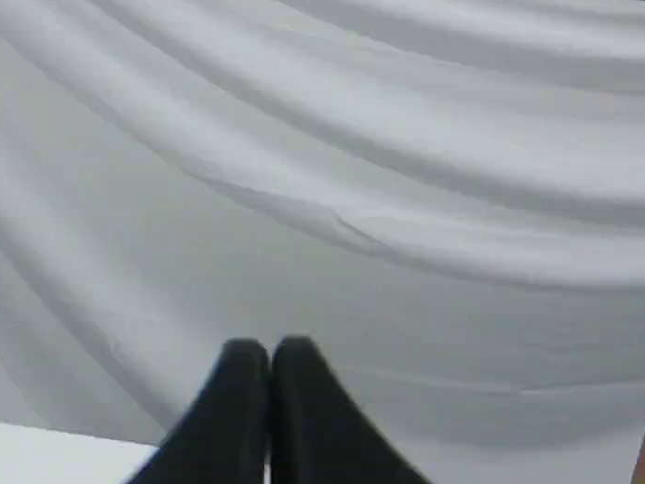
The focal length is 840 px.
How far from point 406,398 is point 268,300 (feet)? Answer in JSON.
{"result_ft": 0.9}
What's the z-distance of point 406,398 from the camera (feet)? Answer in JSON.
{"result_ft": 4.4}
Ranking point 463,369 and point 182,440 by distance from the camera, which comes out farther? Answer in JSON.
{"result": "point 463,369"}
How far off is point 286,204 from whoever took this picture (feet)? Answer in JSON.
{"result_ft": 3.8}
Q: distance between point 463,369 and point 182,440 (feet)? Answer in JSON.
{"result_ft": 4.2}
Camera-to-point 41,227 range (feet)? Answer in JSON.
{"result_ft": 3.6}
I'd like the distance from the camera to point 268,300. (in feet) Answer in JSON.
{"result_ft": 4.0}
